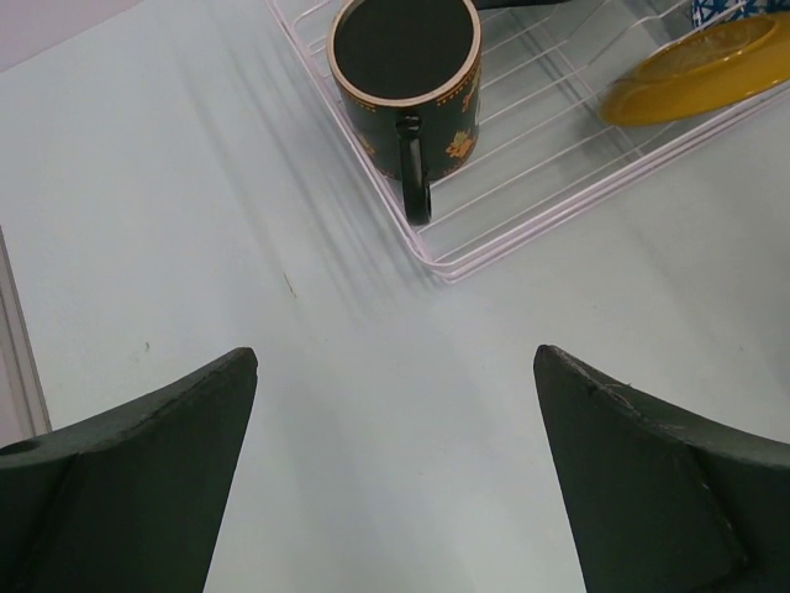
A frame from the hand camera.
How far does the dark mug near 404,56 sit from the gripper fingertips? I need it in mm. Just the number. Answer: 247
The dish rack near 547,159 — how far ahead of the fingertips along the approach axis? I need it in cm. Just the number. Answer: 28
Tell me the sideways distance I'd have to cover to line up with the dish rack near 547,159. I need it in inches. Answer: 5 right
